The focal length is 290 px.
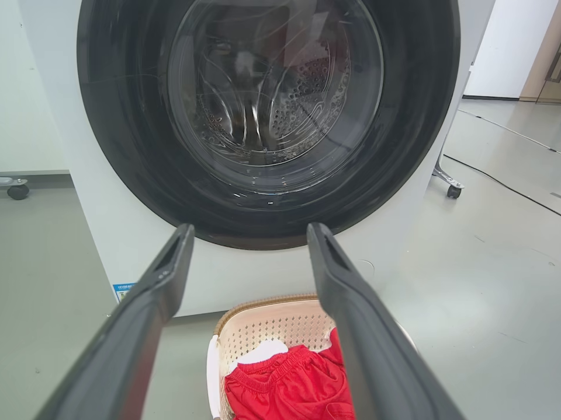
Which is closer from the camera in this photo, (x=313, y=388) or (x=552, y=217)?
(x=313, y=388)

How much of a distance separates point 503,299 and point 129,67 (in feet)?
3.281

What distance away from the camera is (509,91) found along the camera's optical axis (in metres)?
3.271

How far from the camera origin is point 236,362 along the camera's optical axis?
49.5 centimetres

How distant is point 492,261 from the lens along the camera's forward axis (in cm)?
93.6

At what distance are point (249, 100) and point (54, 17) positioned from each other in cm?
25.5

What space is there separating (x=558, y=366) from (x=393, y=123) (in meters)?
0.672

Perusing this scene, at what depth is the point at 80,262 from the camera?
0.729 m

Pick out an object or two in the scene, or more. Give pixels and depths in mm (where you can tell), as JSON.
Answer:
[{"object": "black cable", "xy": [518, 192]}, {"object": "basket", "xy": [273, 317], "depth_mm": 511}]

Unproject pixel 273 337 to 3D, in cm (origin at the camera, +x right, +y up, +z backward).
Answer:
(-1.2, -24.5, -53.2)

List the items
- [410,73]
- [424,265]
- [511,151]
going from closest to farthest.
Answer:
1. [410,73]
2. [424,265]
3. [511,151]

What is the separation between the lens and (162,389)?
482mm

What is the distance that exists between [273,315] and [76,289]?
1.694 feet

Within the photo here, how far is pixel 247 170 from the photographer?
0.466m

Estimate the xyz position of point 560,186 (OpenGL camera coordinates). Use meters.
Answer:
(1.428, 0.121, -1.531)

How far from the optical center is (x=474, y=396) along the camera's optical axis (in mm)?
550

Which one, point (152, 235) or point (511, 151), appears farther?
point (511, 151)

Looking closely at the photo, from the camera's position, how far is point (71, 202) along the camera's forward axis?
982mm
